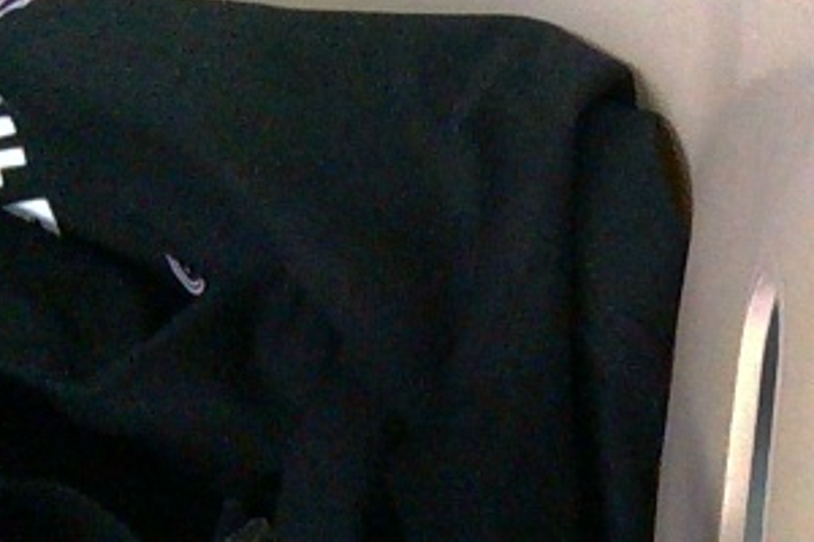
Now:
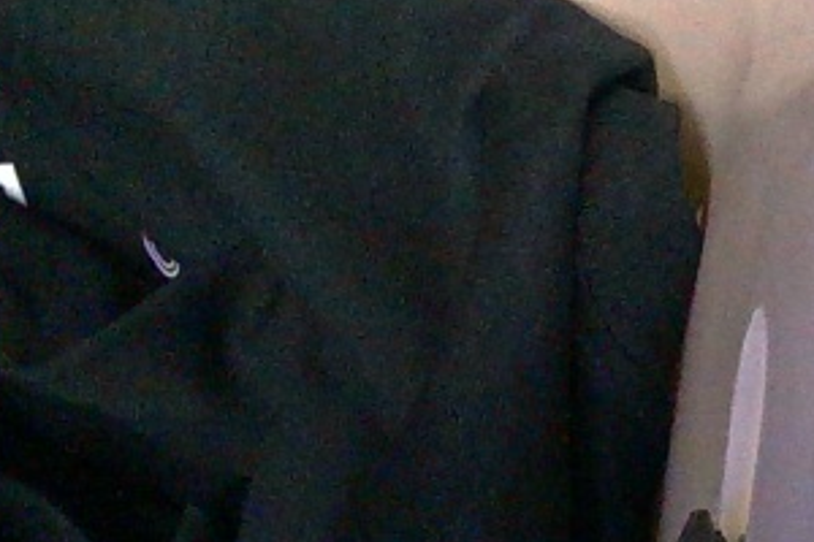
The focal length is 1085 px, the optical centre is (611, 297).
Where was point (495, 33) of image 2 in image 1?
moved
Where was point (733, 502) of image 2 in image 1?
moved
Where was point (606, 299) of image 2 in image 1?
moved
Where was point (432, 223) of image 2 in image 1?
moved
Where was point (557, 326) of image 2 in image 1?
moved
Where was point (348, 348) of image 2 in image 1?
moved
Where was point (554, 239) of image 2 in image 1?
moved
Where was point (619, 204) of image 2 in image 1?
moved
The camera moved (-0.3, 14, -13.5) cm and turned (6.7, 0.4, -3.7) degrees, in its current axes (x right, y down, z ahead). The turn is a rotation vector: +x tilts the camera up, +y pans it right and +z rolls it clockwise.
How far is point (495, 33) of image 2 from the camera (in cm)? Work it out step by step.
In image 1: it moved, so can't triangulate
Estimated depth: about 19.3 cm
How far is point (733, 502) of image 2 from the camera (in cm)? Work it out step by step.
In image 1: it moved, so can't triangulate
Estimated depth: about 9.6 cm
